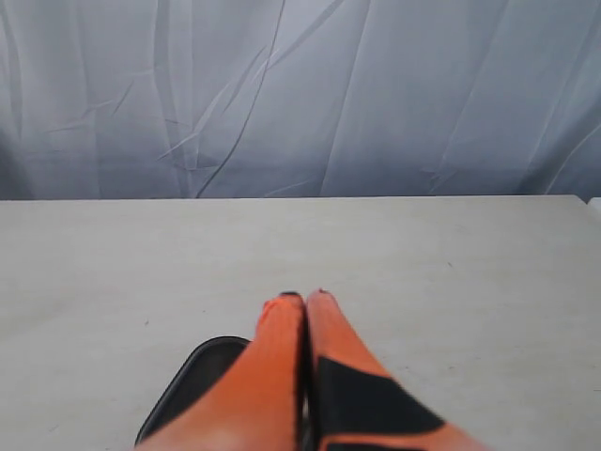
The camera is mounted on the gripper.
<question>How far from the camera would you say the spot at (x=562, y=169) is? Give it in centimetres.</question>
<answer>109.0</answer>
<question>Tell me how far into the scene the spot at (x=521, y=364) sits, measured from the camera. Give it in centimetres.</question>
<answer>61.1</answer>
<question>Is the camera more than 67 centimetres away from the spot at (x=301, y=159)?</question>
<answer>Yes.</answer>
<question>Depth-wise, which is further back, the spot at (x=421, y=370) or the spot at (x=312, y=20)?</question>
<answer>spot at (x=312, y=20)</answer>
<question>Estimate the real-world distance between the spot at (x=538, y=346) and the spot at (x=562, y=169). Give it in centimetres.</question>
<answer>59.7</answer>
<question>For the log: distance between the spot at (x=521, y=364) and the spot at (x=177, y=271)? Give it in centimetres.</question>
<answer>46.8</answer>
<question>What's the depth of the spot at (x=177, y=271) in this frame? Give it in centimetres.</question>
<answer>60.9</answer>
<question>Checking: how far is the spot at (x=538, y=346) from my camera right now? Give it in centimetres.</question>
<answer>64.4</answer>
